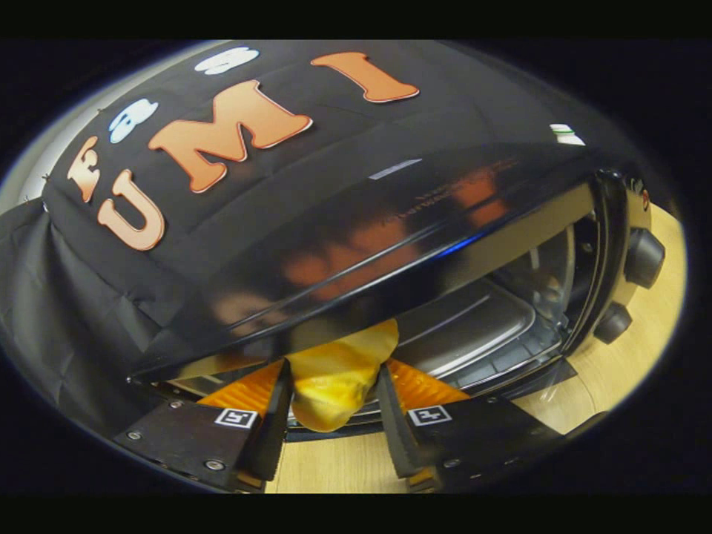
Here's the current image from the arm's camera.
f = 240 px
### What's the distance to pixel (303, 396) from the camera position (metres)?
0.10

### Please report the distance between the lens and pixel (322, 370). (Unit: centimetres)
10

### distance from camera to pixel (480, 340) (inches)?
5

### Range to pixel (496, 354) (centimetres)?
13

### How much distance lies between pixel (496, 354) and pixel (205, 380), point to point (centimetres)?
23

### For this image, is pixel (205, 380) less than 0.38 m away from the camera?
yep

